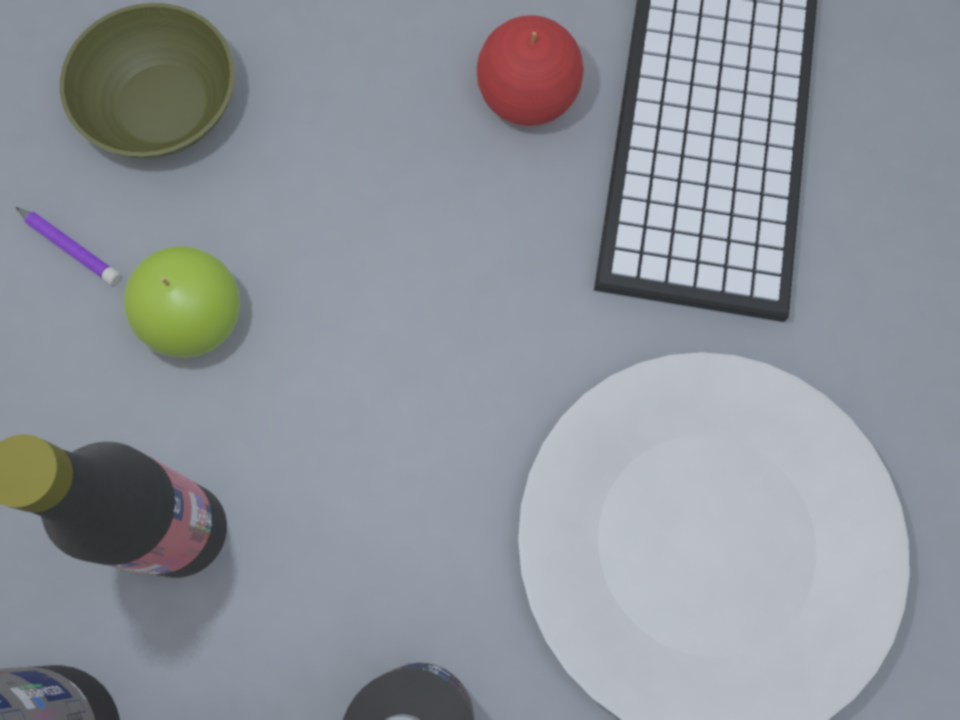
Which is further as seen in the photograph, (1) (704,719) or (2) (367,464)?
(2) (367,464)

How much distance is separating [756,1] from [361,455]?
1.424 ft

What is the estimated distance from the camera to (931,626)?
610mm

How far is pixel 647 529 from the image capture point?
62.0 cm

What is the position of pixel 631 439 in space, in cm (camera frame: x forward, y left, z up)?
(63.2, -9.8, -5.1)

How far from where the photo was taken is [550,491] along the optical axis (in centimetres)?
61.3

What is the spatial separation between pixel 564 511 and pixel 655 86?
1.004 feet

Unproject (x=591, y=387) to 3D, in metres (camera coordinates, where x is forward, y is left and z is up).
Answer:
(0.649, -0.074, -0.018)

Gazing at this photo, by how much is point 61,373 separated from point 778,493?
1.554ft

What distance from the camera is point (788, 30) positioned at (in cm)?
70.5

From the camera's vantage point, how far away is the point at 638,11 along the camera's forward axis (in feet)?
2.335

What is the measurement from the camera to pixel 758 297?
652mm

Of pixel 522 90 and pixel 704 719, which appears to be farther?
pixel 522 90

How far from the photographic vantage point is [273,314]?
66.0 cm

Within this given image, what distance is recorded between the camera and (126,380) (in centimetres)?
64.6

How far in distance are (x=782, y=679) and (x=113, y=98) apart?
1.938ft
